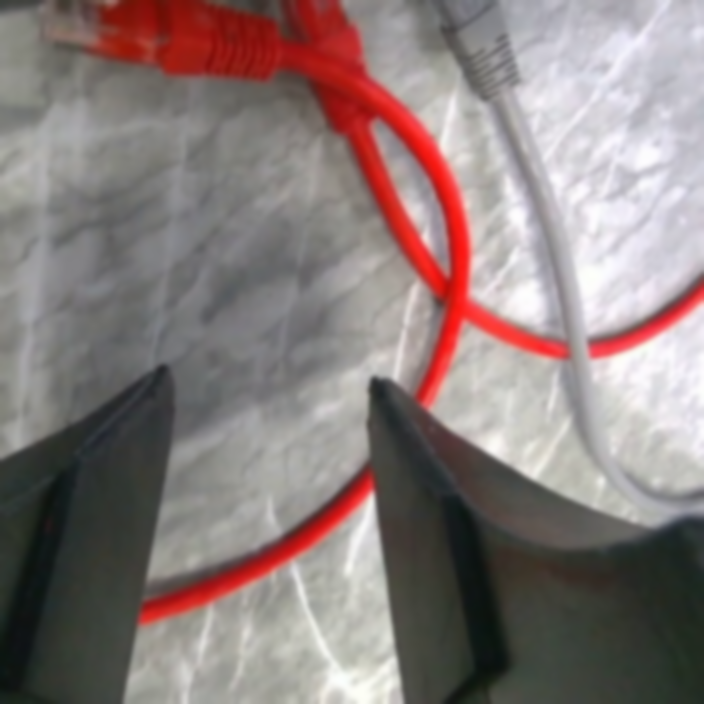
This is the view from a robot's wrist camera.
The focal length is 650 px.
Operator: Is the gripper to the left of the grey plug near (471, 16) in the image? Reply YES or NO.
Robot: YES
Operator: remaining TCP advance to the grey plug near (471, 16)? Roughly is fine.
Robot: 8 cm
